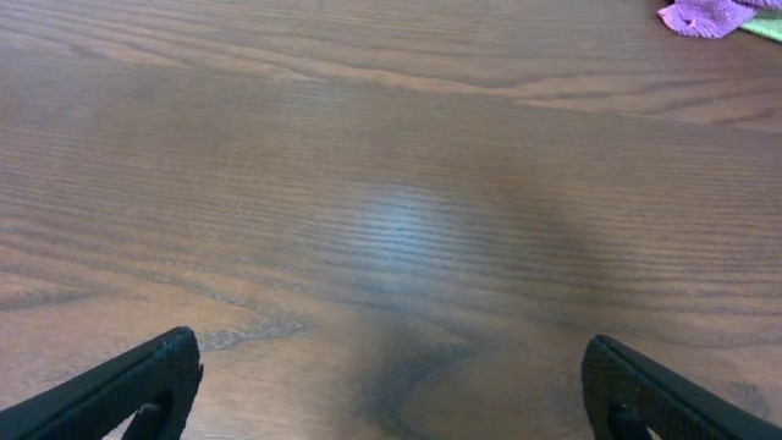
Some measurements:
After a vertical flip (top swapped with bottom), which half of the image would the part of the green cloth at column 764, row 25 be in, left or right?
=> Right
To move the green cloth at column 764, row 25 toward the middle of the image, do I slide it left or right?
=> Left
Would the centre of the photo get closer to the purple cloth at column 706, row 18 if the purple cloth at column 706, row 18 were nudged slightly rightward?
=> No
